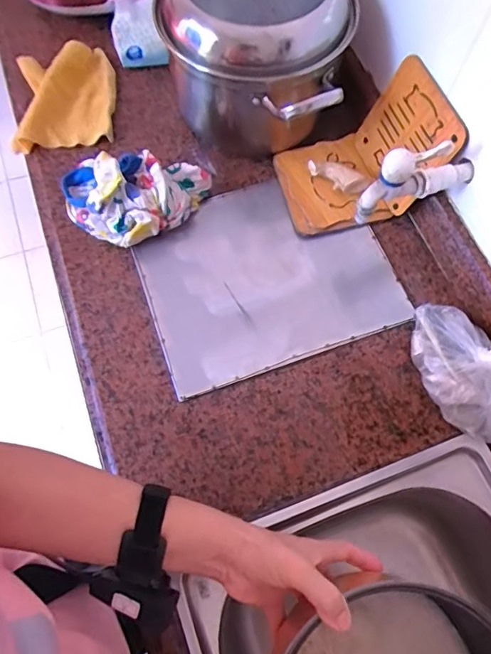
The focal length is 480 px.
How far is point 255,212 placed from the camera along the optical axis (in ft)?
2.163

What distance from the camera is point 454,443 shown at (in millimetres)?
544

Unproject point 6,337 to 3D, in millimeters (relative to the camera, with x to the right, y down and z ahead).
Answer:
(-902, 39, 1819)

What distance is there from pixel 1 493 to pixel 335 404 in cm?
35.3

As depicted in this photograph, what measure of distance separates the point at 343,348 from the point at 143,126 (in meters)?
0.429

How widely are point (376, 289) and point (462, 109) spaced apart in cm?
22.1

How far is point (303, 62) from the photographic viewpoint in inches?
21.78

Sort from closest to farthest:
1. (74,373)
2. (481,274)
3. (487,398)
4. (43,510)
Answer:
(43,510) < (487,398) < (481,274) < (74,373)

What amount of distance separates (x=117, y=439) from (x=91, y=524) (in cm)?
17.5

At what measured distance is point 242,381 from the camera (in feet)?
1.883

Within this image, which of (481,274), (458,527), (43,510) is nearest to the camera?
(43,510)

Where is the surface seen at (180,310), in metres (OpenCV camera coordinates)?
(-0.085, -0.022, 0.629)

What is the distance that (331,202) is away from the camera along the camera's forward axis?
2.135ft

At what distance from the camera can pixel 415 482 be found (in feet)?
1.755

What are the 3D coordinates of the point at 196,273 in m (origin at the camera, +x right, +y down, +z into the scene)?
(-0.065, -0.072, 0.646)

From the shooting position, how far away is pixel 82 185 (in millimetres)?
625

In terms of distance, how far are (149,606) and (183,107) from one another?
628 millimetres

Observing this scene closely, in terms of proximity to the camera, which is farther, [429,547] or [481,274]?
[429,547]

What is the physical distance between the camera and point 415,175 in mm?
530

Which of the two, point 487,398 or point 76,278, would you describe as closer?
point 487,398

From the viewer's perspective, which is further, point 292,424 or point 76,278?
point 76,278

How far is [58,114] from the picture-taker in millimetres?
746

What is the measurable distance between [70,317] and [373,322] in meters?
0.381
